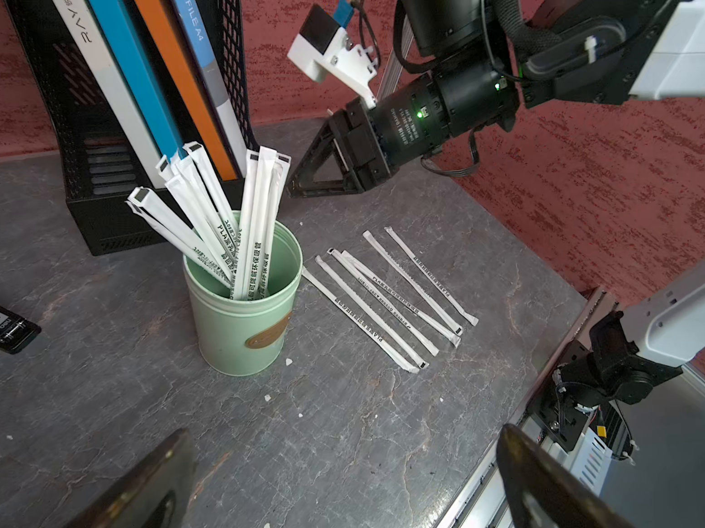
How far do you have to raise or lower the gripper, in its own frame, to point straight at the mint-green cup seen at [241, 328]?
down 8.6 centimetres
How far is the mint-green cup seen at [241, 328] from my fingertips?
~20.9 centimetres
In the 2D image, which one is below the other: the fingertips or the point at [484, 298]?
the fingertips
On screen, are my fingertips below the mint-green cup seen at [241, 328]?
yes
